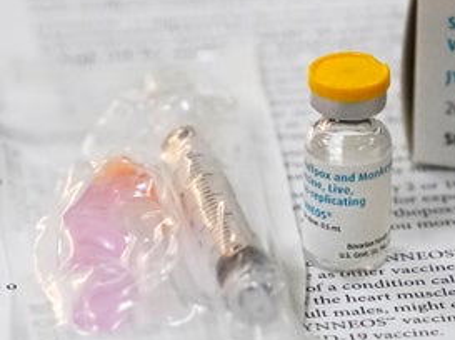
- Would you mind estimating how wide the vial label at pixel (345,212) is?
- 1.6 centimeters
- How much does the yellow vial cap at pixel (349,77) measure along its longest side?
- 1.5 centimeters or so.
- Estimate the true distance between the syringe at pixel (222,227) and the vaccine vial at pixel (347,164).
- Best guess: 2.5 centimeters.
- Compute the real length of the vaccine vial at pixel (347,164).
- close to 4.0 centimeters
- need width of the vaccine vial at pixel (347,164)
- Something like 1.6 centimeters.
- I need the actual distance from the yellow vial cap at pixel (349,77) to the pink object in pouch at pixel (112,244), not the on-screen one.
- The distance is about 5.2 centimeters.
- Need depth of the vial label at pixel (345,212) from the camera.
- Roughly 37.6 centimeters.
